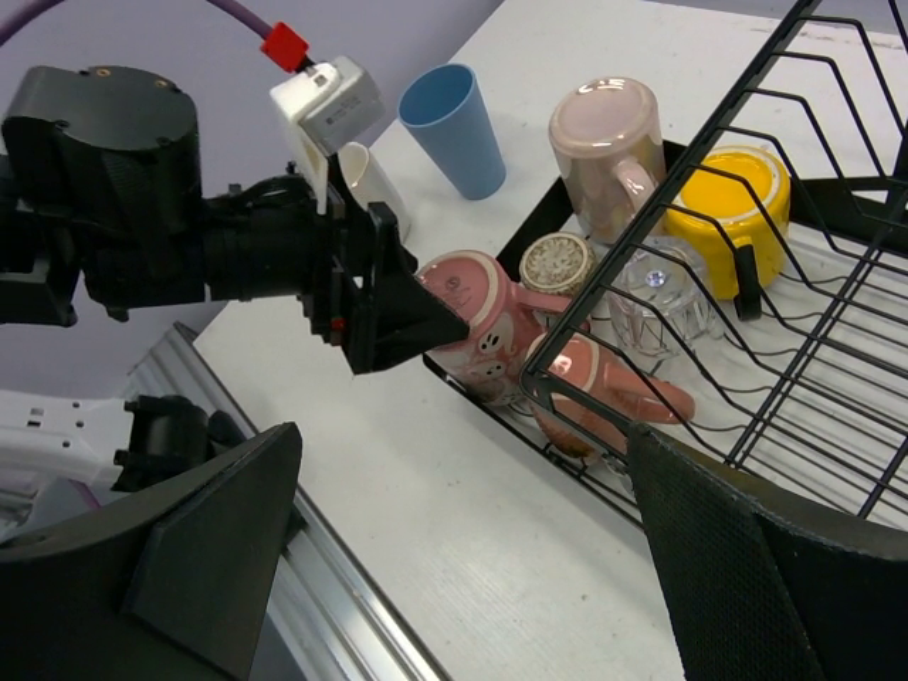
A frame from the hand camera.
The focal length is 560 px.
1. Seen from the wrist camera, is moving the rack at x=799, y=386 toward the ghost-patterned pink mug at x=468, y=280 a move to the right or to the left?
Left
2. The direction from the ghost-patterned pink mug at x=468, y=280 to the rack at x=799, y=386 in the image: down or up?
Down
